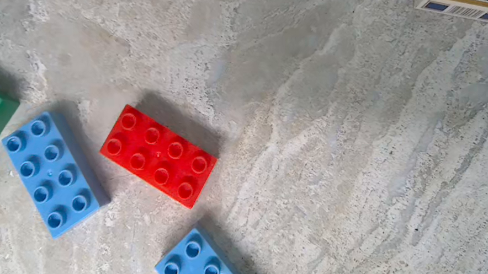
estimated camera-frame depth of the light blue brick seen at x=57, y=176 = 212 millimetres
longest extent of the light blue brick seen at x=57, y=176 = 61 millimetres
